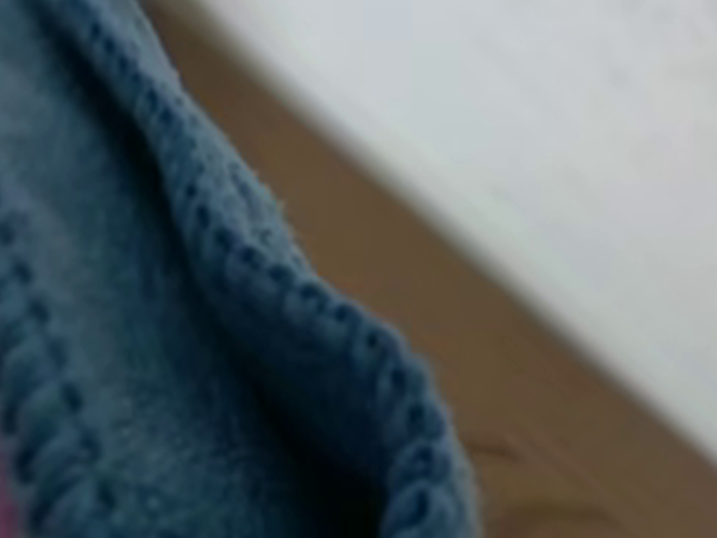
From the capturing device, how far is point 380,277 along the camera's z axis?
1.333ft

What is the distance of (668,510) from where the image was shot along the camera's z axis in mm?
535

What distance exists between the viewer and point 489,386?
0.446 meters

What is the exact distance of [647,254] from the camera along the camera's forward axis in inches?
17.55

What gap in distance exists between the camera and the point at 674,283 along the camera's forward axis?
461mm

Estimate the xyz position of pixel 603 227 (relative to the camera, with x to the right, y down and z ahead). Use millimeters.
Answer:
(110, -18, 436)

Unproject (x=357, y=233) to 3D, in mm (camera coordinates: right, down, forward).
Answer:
(-1, -14, 400)

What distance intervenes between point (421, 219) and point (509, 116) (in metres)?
0.064

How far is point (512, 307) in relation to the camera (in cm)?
46.6

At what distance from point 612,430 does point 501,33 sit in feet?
0.799

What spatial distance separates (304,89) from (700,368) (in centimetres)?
27.8

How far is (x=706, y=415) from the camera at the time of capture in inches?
21.98

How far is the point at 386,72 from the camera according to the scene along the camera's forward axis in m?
0.384

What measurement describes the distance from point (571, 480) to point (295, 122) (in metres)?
0.230

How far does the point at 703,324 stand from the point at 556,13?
0.699 feet

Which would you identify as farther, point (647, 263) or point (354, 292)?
point (647, 263)

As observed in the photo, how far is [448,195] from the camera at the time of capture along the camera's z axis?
1.420 feet

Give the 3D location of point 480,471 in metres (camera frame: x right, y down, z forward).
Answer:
(0.055, 0.093, 0.431)

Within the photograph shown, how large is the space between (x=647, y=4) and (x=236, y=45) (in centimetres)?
14.8
